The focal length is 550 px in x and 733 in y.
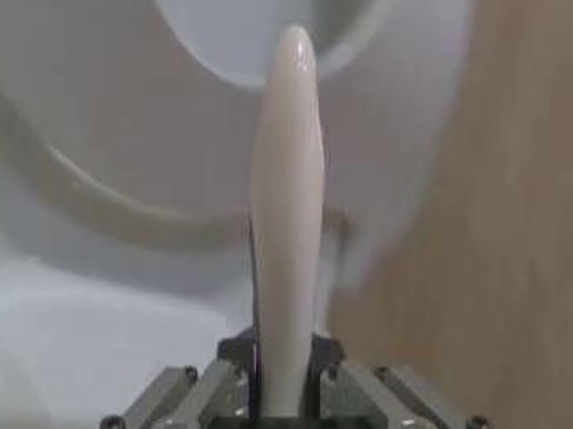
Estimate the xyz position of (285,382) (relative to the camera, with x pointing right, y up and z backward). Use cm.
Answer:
(-0.1, -3.9, -17.2)

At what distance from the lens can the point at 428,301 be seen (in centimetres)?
72.3

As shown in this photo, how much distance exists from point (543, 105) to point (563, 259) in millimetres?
143

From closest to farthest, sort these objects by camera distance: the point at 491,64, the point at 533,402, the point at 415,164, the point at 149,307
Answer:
the point at 149,307 < the point at 415,164 < the point at 533,402 < the point at 491,64

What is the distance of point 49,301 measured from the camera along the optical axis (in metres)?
0.29

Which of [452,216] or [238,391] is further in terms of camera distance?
[452,216]

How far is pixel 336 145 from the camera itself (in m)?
0.36

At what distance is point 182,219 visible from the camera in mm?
345

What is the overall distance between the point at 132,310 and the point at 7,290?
0.259 feet

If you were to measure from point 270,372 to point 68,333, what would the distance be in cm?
16.3

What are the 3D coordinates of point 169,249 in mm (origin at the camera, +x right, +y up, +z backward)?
(-77, -17, -353)

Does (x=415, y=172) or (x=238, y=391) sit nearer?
(x=238, y=391)

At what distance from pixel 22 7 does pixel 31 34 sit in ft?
0.04

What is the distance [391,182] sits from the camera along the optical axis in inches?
15.89

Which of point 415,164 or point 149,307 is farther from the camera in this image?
point 415,164

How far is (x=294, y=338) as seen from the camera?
0.556 feet

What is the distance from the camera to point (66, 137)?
277 millimetres

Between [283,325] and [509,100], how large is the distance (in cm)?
60.7

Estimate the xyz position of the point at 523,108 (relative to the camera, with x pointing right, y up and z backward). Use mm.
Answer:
(287, 97, -677)

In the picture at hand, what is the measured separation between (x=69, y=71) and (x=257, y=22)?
147 millimetres

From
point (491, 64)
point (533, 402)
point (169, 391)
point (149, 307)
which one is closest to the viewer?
point (169, 391)

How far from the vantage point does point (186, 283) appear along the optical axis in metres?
0.37

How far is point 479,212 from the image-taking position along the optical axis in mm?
695
